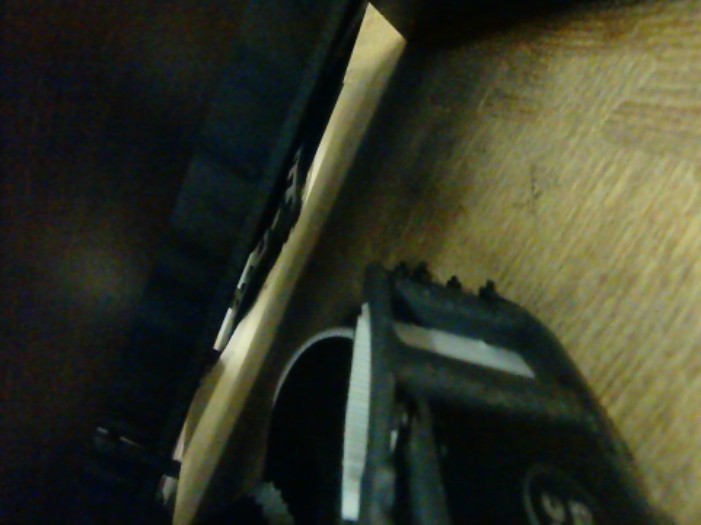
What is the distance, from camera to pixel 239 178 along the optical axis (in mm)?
466

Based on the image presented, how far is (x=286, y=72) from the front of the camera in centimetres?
43.3

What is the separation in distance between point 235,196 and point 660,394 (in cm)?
45.6

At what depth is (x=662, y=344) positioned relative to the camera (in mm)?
63

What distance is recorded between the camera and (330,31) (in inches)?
16.87

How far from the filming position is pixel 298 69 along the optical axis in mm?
431

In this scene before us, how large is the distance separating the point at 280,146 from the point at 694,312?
435mm

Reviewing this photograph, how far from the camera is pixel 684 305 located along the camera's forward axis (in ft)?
0.201

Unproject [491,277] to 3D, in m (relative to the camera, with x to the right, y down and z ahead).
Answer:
(0.034, 0.003, 0.102)

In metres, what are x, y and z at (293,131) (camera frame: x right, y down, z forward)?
(-0.063, -0.145, 0.449)

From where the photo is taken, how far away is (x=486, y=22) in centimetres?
15.5

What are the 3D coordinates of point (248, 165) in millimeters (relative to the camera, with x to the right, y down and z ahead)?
(-114, -109, 461)

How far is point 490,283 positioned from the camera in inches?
4.03

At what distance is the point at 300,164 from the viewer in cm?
45.7
